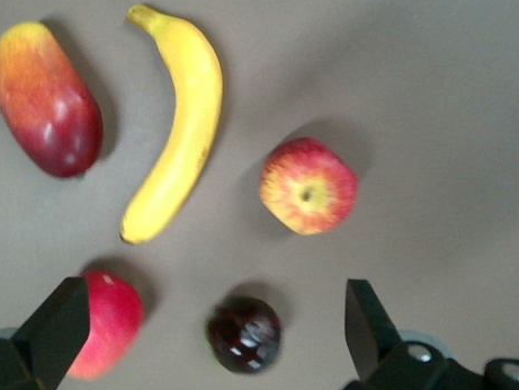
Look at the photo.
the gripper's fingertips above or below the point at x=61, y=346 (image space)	Above.
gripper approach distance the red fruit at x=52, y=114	15.4 centimetres.
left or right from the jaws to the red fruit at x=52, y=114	Left.
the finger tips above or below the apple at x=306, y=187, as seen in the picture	Below.
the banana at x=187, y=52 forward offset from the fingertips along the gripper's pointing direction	17.1 centimetres.
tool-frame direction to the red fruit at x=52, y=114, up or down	Up.
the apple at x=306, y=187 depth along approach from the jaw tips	14.7 centimetres.
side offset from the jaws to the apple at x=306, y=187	5.4 centimetres to the right.
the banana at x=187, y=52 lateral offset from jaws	3.2 centimetres to the left.
